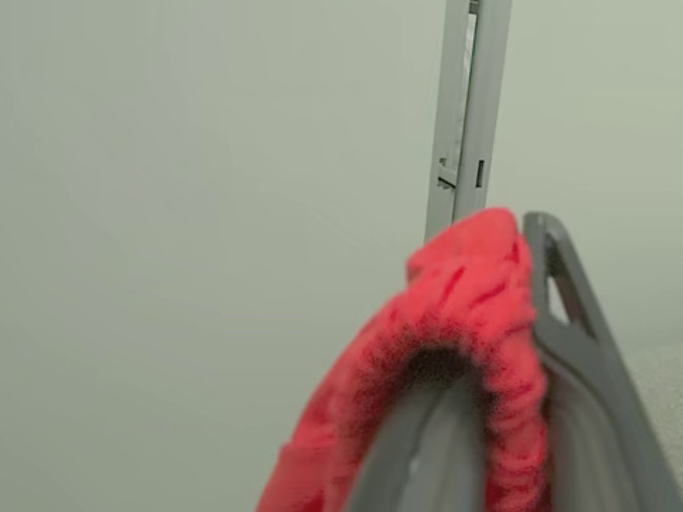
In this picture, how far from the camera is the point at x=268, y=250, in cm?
about 76.9 cm
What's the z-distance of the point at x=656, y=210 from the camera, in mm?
about 956 mm
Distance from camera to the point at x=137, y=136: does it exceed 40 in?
no
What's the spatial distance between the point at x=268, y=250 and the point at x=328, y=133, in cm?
about 13.8 cm
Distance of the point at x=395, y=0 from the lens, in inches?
about 28.6 in
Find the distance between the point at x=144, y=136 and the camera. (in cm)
about 69.0 cm
